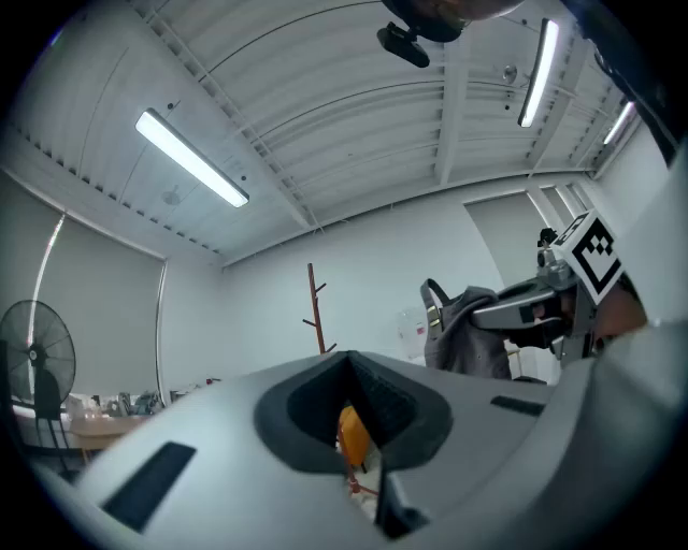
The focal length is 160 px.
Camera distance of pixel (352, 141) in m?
About 1.33 metres.
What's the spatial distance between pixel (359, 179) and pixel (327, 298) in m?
About 1.52 metres.
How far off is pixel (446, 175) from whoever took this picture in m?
About 1.65 metres.
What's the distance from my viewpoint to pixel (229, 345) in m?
About 2.17 metres.
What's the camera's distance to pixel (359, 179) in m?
About 1.82 metres.
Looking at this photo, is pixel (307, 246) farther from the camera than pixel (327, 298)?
Yes.
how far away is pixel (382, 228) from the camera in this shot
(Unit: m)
About 2.08 metres.
